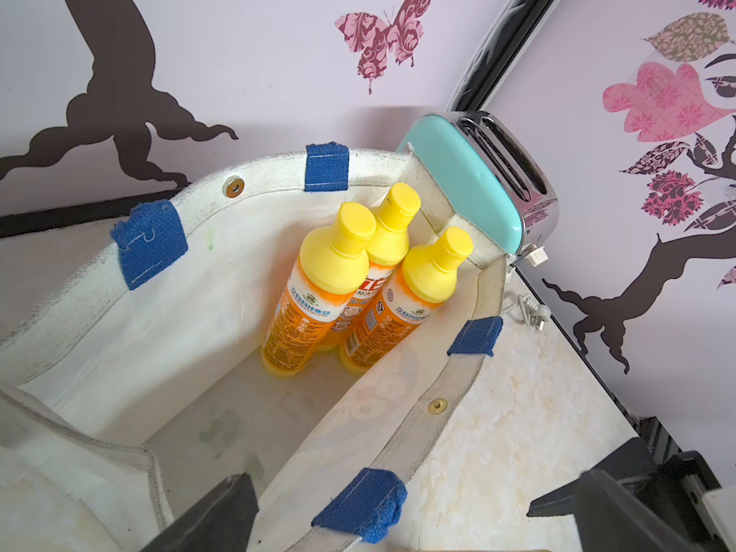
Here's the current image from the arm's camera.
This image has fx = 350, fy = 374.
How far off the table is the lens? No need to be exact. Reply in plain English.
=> The camera is at 41 centimetres.
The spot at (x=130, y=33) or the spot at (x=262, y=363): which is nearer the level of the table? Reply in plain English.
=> It's the spot at (x=262, y=363).
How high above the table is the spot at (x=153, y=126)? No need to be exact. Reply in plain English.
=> Its height is 6 centimetres.
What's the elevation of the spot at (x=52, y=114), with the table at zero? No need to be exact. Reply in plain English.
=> It's 8 centimetres up.
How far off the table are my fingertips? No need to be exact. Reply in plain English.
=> The drop is 31 centimetres.
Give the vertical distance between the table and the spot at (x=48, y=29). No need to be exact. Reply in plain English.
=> It's 16 centimetres up.
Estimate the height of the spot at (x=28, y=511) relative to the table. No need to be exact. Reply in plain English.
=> Its height is 0 centimetres.
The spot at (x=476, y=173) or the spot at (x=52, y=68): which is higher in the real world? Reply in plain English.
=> It's the spot at (x=476, y=173).
